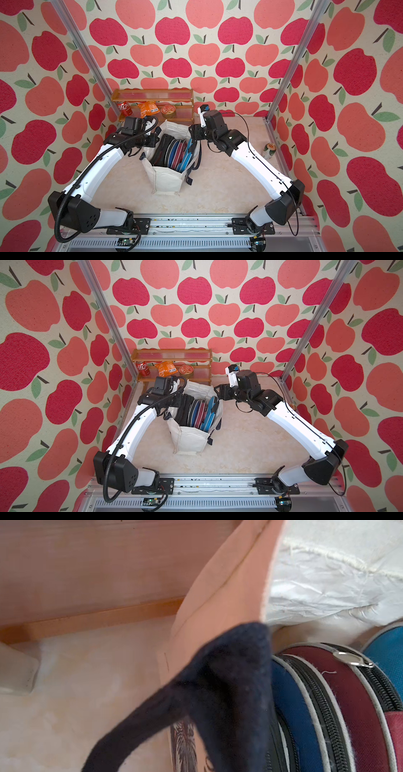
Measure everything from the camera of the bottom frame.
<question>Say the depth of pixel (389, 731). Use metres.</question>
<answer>around 0.109 m</answer>
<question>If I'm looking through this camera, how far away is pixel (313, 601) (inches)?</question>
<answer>around 5.6 in</answer>
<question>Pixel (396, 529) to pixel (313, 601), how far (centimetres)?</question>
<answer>around 5.2 cm</answer>
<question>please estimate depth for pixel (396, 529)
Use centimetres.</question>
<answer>around 10.2 cm</answer>
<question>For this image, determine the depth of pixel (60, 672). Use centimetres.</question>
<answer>around 32.0 cm</answer>
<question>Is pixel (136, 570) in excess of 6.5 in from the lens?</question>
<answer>yep</answer>
